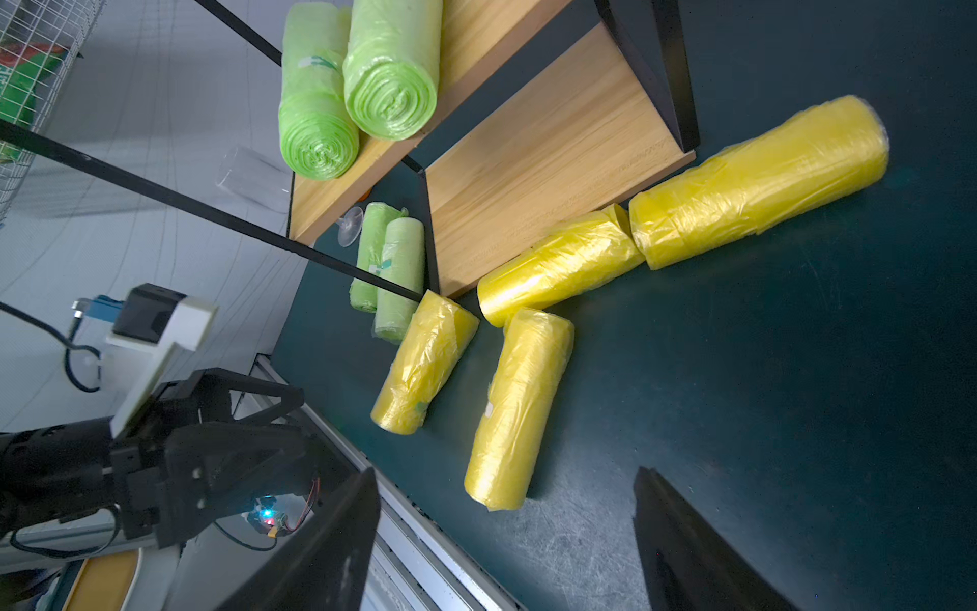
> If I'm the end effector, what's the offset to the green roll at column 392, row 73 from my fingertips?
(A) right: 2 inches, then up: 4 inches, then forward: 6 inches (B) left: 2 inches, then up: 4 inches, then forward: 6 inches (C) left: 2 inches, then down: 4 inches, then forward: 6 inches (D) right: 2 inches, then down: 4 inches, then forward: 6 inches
(B) left: 2 inches, then up: 4 inches, then forward: 6 inches
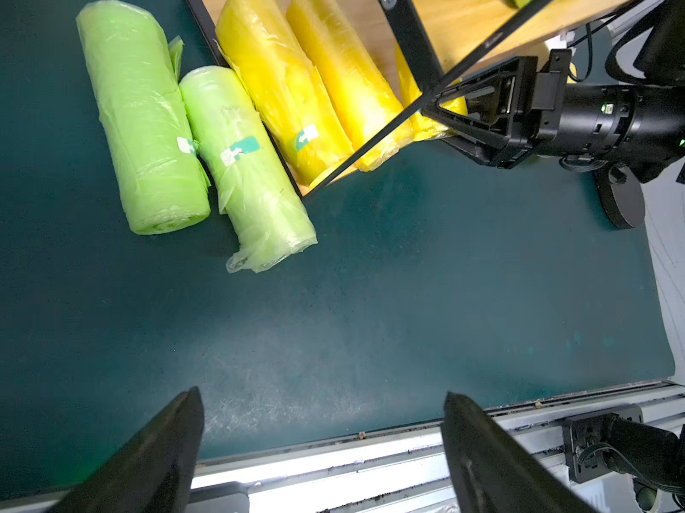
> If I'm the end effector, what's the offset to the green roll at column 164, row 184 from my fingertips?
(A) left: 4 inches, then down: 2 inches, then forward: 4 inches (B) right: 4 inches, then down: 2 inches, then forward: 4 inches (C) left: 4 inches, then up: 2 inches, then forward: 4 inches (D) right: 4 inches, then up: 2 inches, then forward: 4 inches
(C) left: 4 inches, then up: 2 inches, then forward: 4 inches
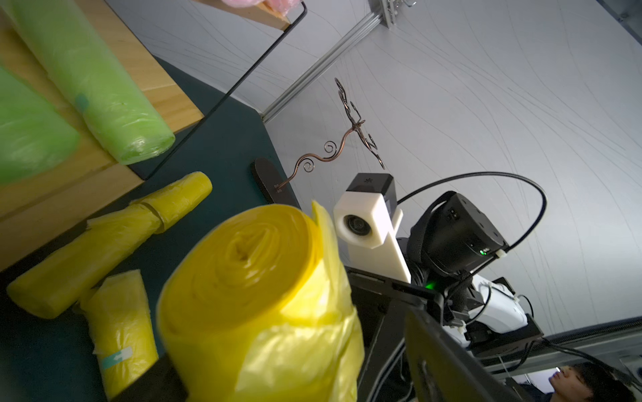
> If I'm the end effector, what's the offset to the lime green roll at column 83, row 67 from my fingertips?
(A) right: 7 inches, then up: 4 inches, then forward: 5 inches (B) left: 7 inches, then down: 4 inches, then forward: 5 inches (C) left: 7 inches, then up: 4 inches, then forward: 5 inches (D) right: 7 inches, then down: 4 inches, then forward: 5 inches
(C) left: 7 inches, then up: 4 inches, then forward: 5 inches
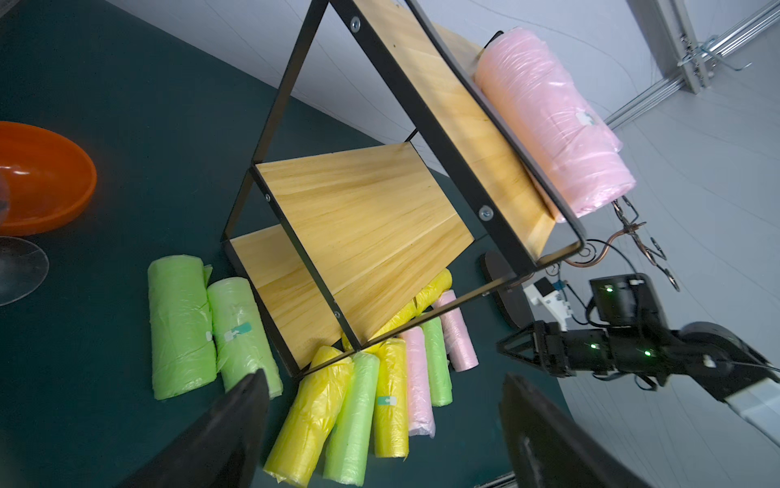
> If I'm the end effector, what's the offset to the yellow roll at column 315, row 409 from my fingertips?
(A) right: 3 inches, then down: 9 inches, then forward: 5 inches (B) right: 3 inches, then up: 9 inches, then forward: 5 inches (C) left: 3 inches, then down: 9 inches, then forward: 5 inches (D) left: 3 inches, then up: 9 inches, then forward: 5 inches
(C) left: 3 inches, then down: 9 inches, then forward: 5 inches
